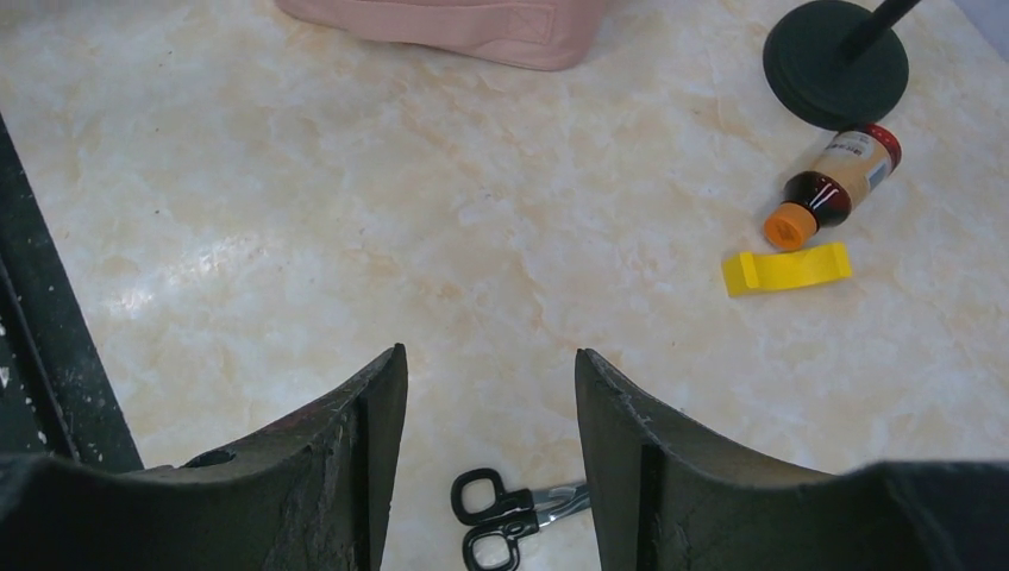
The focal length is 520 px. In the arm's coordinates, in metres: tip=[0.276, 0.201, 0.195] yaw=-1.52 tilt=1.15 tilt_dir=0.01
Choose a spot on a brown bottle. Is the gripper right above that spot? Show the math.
Brown bottle: at (828, 189)
Where the gripper would land: (468, 401)
Offset right in the picture: about 0.230 m
Offset up in the picture: about 0.133 m
Picture right, in the arm's axes = (cos(yaw), sin(yaw)) = (cos(-1.52), sin(-1.52)) = (0.051, -0.999)
Picture up, in the arm's axes = (-sin(yaw), cos(yaw)) = (0.999, 0.051)
Move = offset right * picture right + offset up * picture up = 0.230 * (0.051, -0.999) + 0.133 * (0.999, 0.051) = (0.145, -0.223) m
New position = tip + move = (0.276, 0.201) + (0.145, -0.223) = (0.421, -0.022) m
Distance to move = sqrt(0.145^2 + (-0.223)^2) = 0.266 m
Lined up (within 0.02 m)? 0.266 >= 0.02, so no
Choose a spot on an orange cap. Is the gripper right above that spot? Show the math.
Orange cap: at (789, 228)
Where the gripper would land: (468, 401)
Offset right in the picture: about 0.206 m
Offset up in the picture: about 0.110 m
Picture right, in the arm's axes = (cos(yaw), sin(yaw)) = (cos(-1.52), sin(-1.52)) = (0.051, -0.999)
Picture up, in the arm's axes = (-sin(yaw), cos(yaw)) = (0.999, 0.051)
Move = offset right * picture right + offset up * picture up = 0.206 * (0.051, -0.999) + 0.110 * (0.999, 0.051) = (0.120, -0.200) m
New position = tip + move = (0.276, 0.201) + (0.120, -0.200) = (0.396, 0.001) m
Distance to move = sqrt(0.120^2 + (-0.200)^2) = 0.233 m
Lined up (within 0.02 m)? 0.233 >= 0.02, so no
